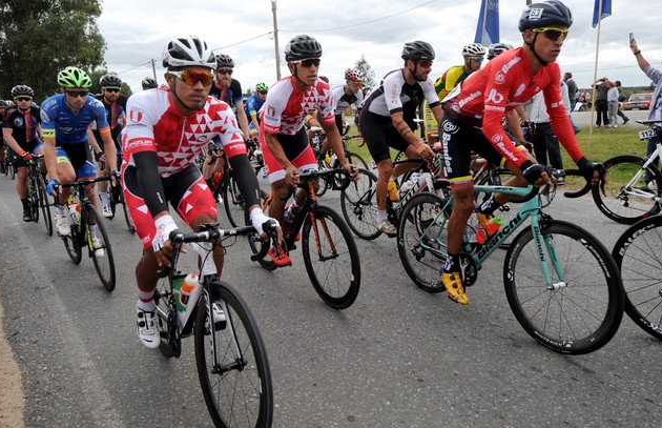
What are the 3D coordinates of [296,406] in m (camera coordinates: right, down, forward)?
(-0.20, 1.15, 2.76)

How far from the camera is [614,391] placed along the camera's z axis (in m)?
2.72

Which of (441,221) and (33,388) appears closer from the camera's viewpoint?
(33,388)

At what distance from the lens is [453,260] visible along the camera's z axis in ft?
12.9

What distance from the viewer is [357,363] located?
3.21 m

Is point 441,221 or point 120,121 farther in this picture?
point 120,121

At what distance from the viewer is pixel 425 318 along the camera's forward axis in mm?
3847

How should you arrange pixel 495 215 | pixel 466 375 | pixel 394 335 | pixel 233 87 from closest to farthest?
pixel 466 375 < pixel 394 335 < pixel 495 215 < pixel 233 87

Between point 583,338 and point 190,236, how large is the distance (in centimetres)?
271

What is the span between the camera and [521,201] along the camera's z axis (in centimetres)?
350

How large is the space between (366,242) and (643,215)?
361 centimetres

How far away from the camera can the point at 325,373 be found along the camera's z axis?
122 inches

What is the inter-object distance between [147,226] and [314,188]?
64.7 inches

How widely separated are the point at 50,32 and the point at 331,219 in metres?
46.0

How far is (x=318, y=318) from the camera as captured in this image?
13.0 feet

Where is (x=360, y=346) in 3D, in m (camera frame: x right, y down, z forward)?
(0.22, 0.98, 3.44)

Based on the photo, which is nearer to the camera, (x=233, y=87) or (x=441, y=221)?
(x=441, y=221)

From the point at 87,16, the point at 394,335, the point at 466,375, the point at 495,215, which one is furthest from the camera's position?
the point at 87,16

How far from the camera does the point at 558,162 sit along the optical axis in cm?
790

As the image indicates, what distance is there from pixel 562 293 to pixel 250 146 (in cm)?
469

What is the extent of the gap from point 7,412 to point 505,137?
3.75m

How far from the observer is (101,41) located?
44.3 meters

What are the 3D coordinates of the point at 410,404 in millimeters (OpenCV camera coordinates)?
(469, 1123, 2721)
